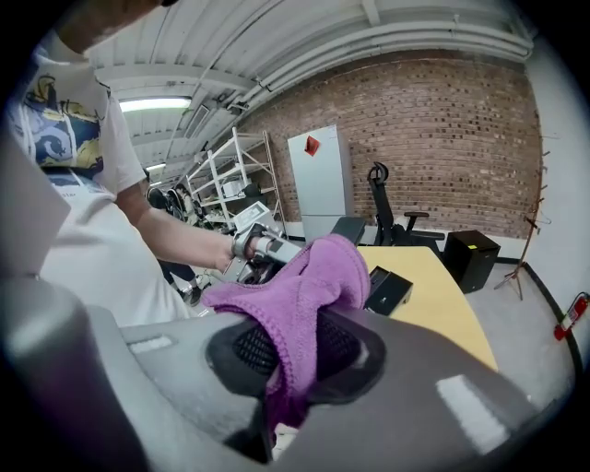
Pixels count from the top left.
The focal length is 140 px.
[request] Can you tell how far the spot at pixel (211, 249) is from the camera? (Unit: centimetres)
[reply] 22.6 centimetres
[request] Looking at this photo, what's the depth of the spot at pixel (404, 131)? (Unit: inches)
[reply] 40.7 inches
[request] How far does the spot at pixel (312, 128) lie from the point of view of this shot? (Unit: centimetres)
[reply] 153.6 centimetres
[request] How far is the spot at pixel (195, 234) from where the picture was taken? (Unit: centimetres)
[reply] 21.8 centimetres
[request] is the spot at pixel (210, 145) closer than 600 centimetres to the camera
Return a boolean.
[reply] true
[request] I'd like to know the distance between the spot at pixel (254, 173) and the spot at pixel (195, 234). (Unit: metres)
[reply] 2.472 metres
